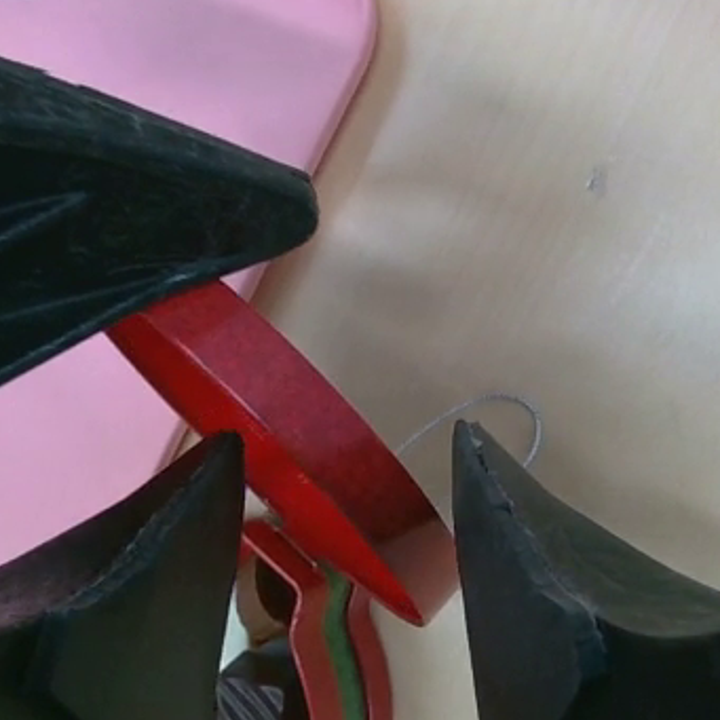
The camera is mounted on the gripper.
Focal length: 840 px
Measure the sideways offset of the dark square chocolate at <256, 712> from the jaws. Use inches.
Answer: left by 1.1
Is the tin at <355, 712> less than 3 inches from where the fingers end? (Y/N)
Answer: N
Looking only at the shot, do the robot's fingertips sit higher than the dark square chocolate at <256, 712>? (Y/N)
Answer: Y
